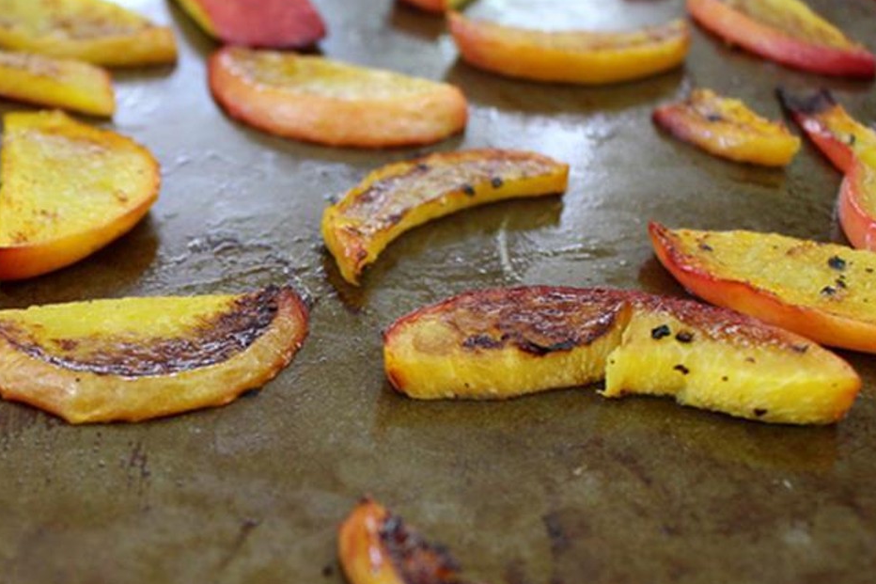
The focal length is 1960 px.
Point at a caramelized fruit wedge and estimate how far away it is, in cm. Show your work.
Location: (614, 355)
Edge pixels: (388, 331), (856, 374)
Apparent size = √((856 - 388)² + (374 - 331)²) = 470 px
Physical size ≈ 7.3 cm
Distance from the camera = focal length · physical size / apparent size = 1960 · 7.3 / 470 = 30.4 cm
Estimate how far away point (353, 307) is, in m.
0.33
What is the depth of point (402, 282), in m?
0.34
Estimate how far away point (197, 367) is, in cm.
30.5
